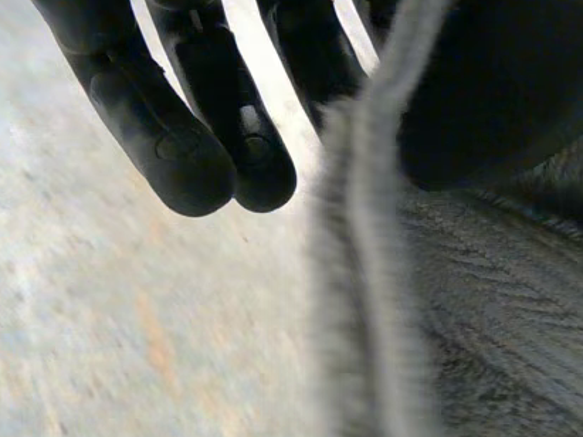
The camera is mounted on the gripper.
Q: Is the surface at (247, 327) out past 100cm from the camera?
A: nope
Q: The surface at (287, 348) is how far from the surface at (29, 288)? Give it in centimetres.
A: approx. 28.9cm
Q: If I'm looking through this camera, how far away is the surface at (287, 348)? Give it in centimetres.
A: approx. 56.9cm
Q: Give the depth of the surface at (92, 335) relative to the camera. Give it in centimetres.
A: approx. 59.8cm
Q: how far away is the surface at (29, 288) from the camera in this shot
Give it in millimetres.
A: approx. 630mm
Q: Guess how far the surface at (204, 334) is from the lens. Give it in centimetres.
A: approx. 58.3cm
